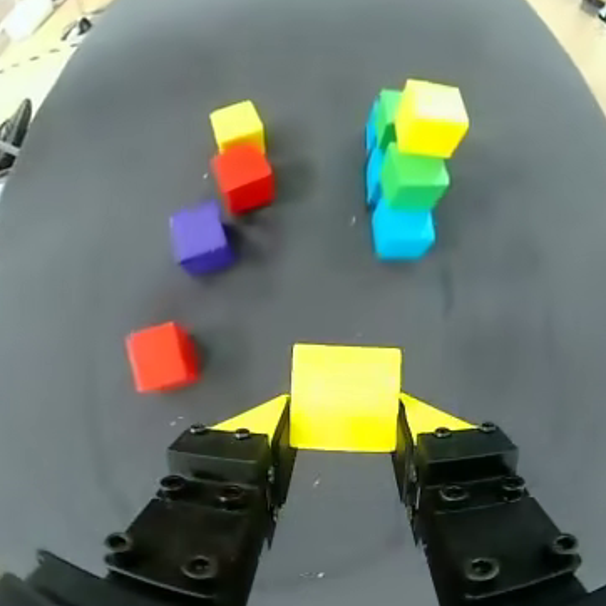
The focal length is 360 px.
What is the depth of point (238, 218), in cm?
22.2
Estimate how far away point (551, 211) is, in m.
0.27
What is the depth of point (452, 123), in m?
0.16
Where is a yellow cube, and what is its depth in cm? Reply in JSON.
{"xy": [432, 114], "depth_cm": 16.2}
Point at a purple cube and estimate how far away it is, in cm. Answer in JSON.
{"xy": [198, 233], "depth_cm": 18.3}
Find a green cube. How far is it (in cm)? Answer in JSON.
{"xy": [414, 178], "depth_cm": 18.3}
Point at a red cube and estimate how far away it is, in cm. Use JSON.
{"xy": [164, 359], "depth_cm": 15.7}
